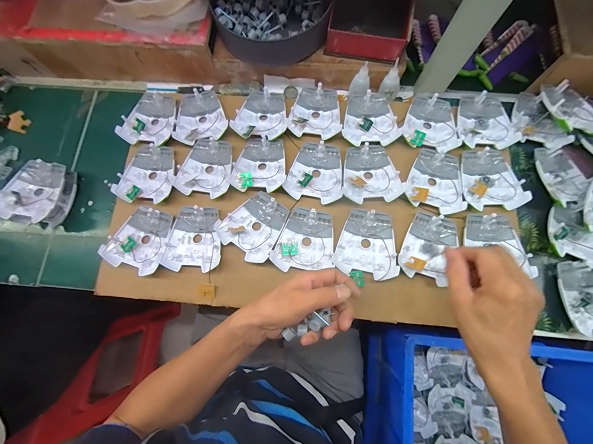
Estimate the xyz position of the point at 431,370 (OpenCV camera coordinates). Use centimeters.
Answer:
(31.0, 34.1, 57.8)

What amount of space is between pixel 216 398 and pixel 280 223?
0.940 ft

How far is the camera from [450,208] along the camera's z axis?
0.419 m

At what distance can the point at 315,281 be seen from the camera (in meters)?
0.325

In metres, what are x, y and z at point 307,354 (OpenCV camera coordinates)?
(0.024, 0.283, 0.539)

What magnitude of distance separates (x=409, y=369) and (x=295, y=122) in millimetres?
486

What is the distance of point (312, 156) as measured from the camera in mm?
456

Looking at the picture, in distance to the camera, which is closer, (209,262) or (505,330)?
(505,330)

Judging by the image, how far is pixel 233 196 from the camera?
450 mm

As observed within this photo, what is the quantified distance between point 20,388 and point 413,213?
889mm

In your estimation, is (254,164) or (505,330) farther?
(254,164)

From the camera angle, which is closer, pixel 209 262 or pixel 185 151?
pixel 209 262

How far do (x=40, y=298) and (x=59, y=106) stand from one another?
428 millimetres

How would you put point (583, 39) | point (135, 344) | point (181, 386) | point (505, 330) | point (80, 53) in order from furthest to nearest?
point (135, 344)
point (80, 53)
point (583, 39)
point (181, 386)
point (505, 330)

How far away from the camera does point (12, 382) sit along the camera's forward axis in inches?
21.32

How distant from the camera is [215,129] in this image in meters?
0.464

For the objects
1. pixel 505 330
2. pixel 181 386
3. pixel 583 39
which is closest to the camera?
pixel 505 330

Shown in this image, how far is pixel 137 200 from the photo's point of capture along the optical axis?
444 mm

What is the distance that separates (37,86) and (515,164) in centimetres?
94.3

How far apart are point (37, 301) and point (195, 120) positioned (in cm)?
55.1

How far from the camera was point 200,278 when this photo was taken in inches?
16.30

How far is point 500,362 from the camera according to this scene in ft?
0.798

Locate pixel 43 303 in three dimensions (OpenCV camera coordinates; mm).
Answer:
(-581, 187, 579)
